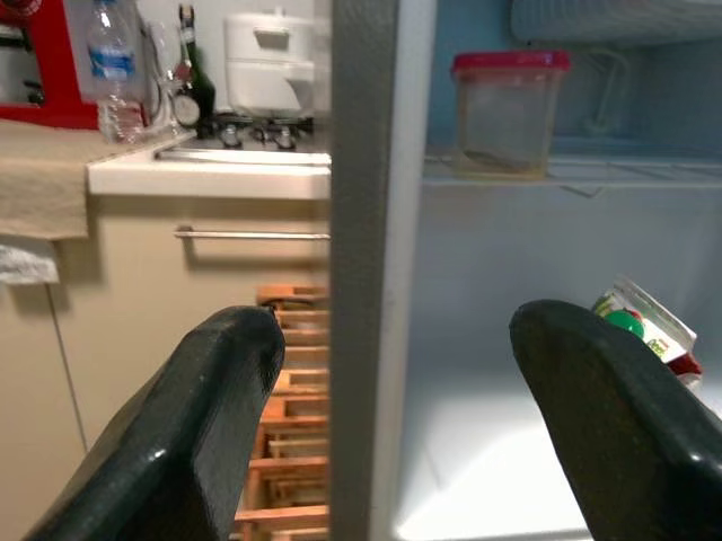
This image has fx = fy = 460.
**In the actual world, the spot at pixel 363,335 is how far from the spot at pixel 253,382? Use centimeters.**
14.1 cm.

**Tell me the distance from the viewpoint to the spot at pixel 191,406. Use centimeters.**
6.2 cm.

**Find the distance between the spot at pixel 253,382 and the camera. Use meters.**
0.084 m.

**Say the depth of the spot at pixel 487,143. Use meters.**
0.306 m.

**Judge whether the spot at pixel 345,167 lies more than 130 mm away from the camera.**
Yes.

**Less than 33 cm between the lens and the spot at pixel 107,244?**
No.

